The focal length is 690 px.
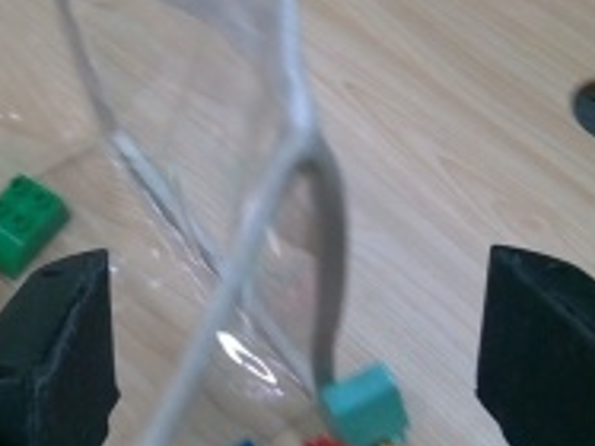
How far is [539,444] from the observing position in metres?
0.087

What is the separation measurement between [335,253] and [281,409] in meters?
0.150

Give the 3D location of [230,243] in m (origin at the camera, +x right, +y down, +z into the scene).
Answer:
(-0.036, 0.011, 0.370)

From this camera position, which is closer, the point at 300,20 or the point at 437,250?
the point at 437,250

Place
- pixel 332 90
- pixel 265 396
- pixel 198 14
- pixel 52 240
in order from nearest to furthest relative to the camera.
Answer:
pixel 198 14 → pixel 265 396 → pixel 52 240 → pixel 332 90

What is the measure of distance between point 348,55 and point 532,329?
0.369 m

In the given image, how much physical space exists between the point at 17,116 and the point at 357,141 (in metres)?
0.205

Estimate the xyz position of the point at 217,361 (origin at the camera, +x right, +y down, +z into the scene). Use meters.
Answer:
(-0.040, 0.068, 0.337)

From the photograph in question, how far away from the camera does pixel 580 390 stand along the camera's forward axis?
0.256 ft

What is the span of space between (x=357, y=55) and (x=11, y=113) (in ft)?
0.708

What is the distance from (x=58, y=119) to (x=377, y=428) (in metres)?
0.256

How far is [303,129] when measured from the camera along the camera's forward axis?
0.482 feet

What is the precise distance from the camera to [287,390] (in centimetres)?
33.2

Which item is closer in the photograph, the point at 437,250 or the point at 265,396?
the point at 265,396

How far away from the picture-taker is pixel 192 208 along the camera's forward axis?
380 mm

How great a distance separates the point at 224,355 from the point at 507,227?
166mm

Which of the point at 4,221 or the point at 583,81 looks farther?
the point at 583,81

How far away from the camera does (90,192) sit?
383mm

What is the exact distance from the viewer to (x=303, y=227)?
0.192m

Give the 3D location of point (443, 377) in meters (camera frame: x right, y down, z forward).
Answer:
(0.070, 0.075, 0.338)

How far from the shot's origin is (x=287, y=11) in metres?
0.172

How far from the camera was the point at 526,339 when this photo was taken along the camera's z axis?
0.090 metres

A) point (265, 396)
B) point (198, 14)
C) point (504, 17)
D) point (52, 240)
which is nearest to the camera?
point (198, 14)
